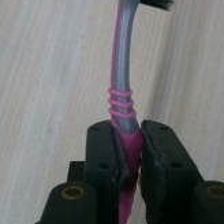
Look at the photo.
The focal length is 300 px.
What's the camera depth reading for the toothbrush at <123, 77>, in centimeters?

Maybe 9.1 centimetres.

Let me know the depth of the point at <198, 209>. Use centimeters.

The camera is 6.8 centimetres from the point at <198, 209>.

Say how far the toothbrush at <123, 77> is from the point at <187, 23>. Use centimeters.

Roughly 8.6 centimetres.

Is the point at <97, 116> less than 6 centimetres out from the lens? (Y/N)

N.

